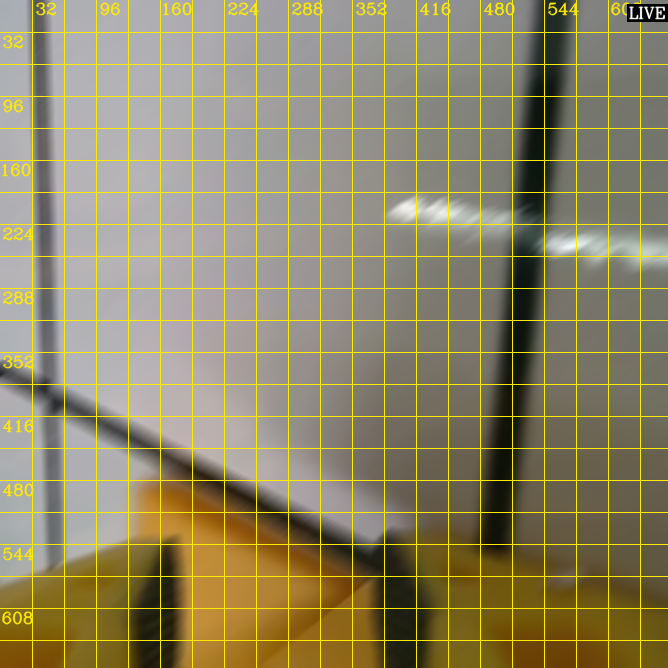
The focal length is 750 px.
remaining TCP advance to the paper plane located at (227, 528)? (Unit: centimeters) About 2.2 centimeters.
